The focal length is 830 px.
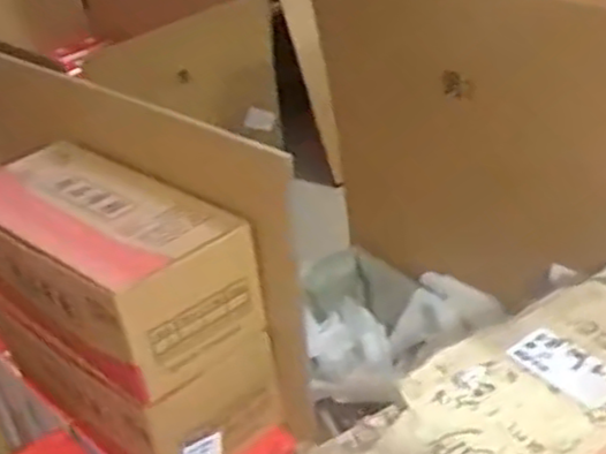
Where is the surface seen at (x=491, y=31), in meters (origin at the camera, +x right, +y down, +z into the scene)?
(0.259, -0.269, 1.141)

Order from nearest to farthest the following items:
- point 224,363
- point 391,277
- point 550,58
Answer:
1. point 224,363
2. point 550,58
3. point 391,277

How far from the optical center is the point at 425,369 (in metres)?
0.737

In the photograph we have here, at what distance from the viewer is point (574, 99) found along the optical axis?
122.4 centimetres

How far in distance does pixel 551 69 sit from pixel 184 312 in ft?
2.474

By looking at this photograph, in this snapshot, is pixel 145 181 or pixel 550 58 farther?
pixel 550 58

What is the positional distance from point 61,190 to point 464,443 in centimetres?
42.5

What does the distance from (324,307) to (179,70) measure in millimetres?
912

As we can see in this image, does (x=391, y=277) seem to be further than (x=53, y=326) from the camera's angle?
Yes

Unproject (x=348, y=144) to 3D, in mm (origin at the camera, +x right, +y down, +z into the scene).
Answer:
(73, -133, 1343)

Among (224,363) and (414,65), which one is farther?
(414,65)

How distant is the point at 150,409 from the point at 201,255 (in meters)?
0.135

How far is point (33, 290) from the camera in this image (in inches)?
29.72

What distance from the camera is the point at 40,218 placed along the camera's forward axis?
0.734m

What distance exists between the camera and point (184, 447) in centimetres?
71.2

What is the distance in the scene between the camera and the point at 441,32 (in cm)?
114.4

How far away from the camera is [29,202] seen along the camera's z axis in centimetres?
76.7

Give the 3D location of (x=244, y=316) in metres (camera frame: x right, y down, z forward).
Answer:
(-0.050, 0.076, 0.717)

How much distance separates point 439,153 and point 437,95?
0.111 m

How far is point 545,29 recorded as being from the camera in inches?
45.01

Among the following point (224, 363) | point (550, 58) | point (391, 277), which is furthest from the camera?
point (391, 277)

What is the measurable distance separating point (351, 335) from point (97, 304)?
724mm

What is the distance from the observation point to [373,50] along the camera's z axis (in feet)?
3.855
